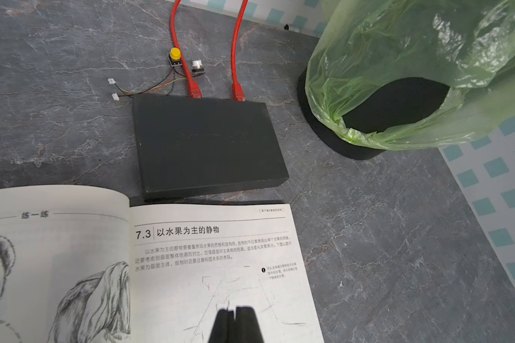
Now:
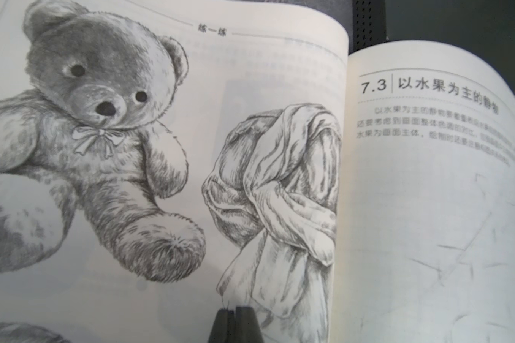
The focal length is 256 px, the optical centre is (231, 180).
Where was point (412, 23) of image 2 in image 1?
[167, 171]
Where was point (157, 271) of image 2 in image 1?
out of view
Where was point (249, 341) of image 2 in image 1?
on the gripper
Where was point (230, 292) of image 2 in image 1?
out of view
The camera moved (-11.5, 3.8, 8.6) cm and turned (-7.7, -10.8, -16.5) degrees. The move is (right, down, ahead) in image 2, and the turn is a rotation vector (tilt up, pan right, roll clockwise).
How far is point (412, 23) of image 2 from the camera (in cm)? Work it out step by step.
Same point in image 1: (167, 171)
Lens distortion: small, but non-square pixels can throw off triangulation
Depth by eye: about 15.4 cm
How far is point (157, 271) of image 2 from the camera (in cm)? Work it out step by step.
Same point in image 1: out of view, so can't triangulate
Depth by eye: about 10.0 cm
